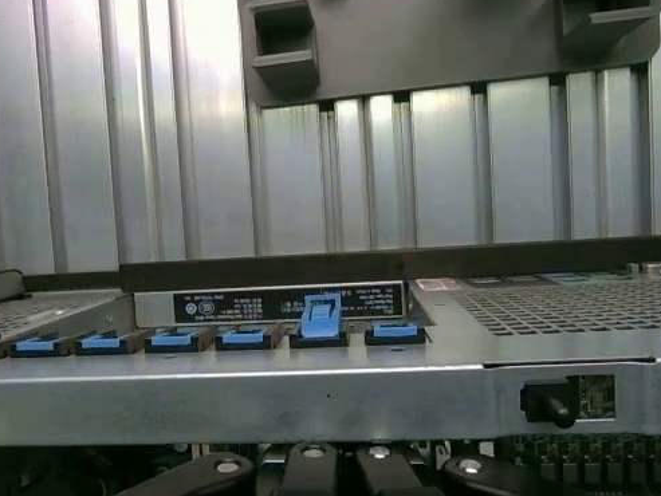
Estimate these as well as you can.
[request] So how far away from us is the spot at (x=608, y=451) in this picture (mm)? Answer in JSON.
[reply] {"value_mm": 265}
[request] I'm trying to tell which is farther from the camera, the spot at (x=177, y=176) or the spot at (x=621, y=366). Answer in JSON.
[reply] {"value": "spot at (x=177, y=176)"}
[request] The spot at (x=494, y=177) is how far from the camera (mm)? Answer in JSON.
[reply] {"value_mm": 280}
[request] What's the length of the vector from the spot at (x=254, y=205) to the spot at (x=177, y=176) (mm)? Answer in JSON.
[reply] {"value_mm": 46}
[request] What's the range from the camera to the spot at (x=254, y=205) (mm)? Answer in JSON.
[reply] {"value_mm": 288}
